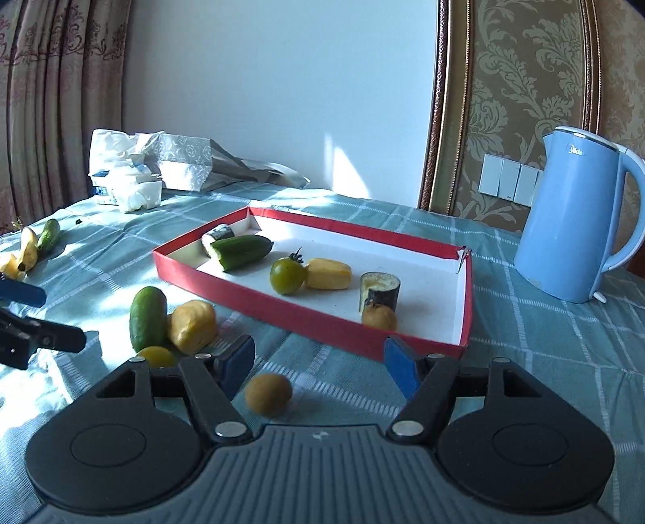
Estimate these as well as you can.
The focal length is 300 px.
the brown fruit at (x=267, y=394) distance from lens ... 16.8 cm.
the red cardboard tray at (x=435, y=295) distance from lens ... 30.5 cm.
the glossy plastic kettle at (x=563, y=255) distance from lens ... 30.8 cm.
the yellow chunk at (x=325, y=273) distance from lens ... 29.6 cm.
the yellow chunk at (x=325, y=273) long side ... 4.4 cm.
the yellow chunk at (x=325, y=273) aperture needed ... 3.0 cm.
